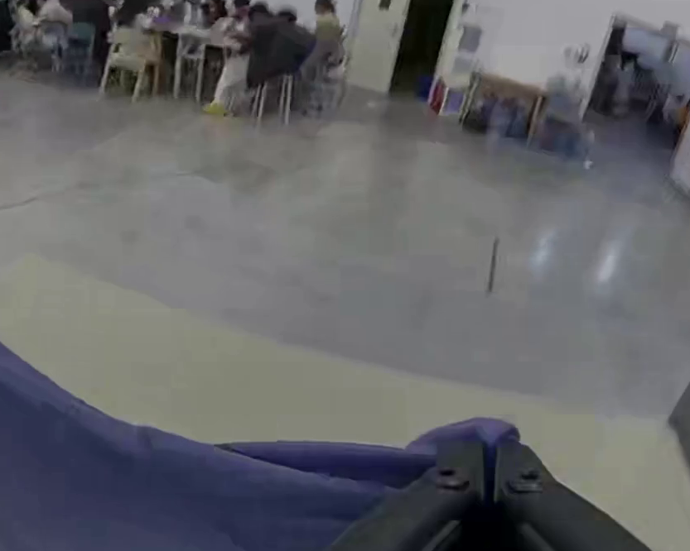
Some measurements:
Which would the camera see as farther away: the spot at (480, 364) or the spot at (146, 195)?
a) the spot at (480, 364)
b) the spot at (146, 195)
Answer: b) the spot at (146, 195)
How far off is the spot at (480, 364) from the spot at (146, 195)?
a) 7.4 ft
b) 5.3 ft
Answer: a) 7.4 ft
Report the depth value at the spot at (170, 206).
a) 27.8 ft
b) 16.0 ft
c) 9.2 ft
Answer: c) 9.2 ft
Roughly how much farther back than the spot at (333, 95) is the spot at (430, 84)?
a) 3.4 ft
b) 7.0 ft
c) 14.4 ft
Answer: a) 3.4 ft
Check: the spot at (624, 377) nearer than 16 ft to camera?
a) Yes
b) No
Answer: a) Yes
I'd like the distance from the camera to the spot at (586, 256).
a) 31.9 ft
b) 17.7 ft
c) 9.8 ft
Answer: c) 9.8 ft
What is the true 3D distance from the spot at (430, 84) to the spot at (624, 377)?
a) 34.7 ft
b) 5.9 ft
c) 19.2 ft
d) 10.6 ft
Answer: c) 19.2 ft
